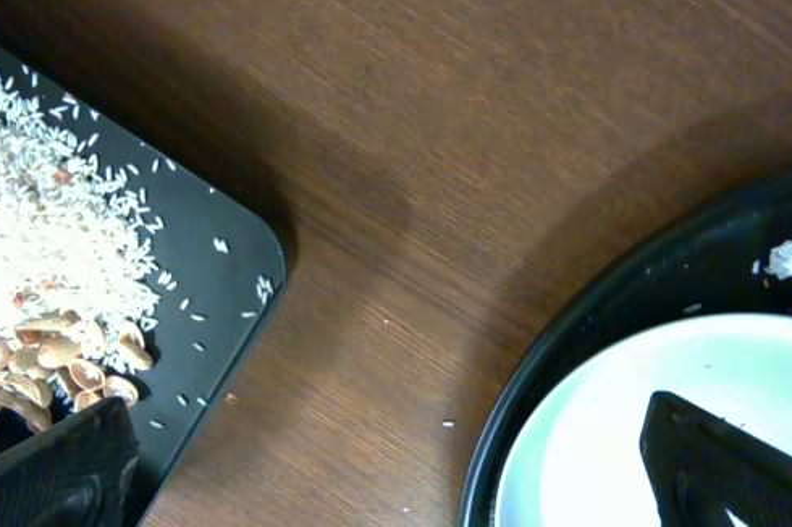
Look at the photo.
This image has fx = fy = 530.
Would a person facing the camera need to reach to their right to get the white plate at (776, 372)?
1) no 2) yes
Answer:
1) no
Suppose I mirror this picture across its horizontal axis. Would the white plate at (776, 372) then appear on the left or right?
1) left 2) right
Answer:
2) right
